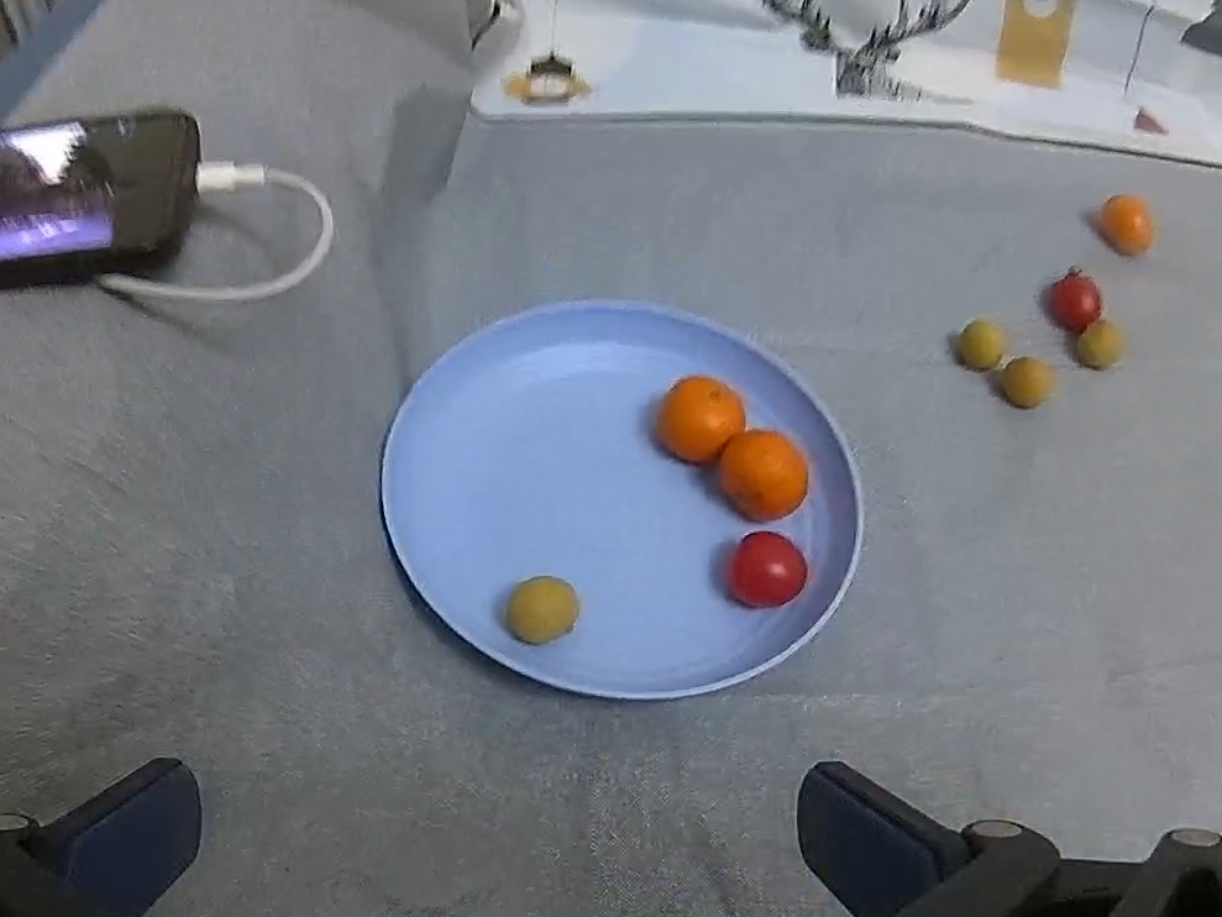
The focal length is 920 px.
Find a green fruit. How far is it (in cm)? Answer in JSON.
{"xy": [541, 609], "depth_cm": 33.8}
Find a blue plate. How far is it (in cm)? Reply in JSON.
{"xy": [508, 414], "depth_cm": 40.1}
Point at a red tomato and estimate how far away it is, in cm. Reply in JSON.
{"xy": [767, 569], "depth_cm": 34.5}
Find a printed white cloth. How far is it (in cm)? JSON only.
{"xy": [965, 31], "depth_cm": 56.0}
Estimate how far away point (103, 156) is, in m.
0.27
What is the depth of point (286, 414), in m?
0.31
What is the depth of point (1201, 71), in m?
0.52
